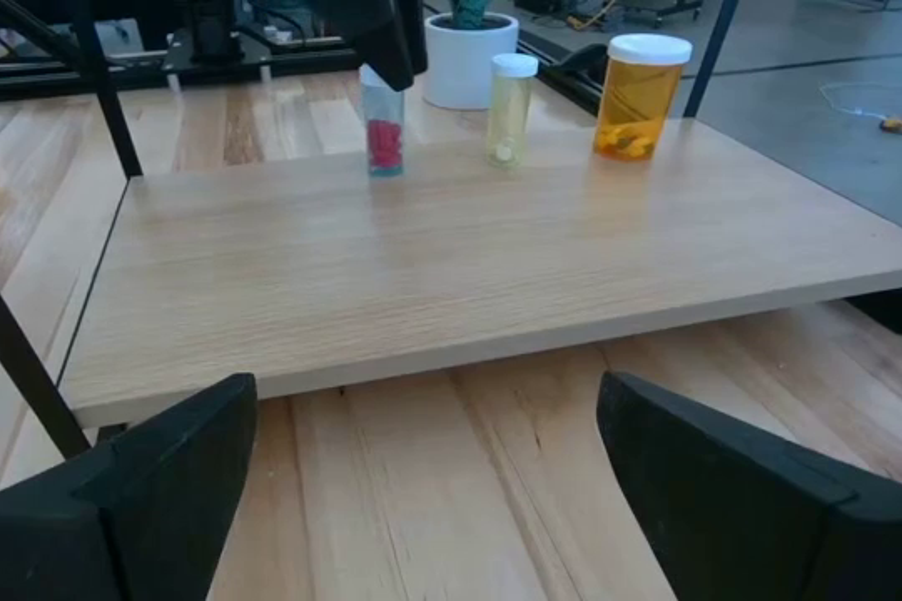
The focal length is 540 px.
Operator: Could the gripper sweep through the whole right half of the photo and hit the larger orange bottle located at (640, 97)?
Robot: yes
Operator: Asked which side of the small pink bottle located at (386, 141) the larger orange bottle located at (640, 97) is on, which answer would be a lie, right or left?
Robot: left
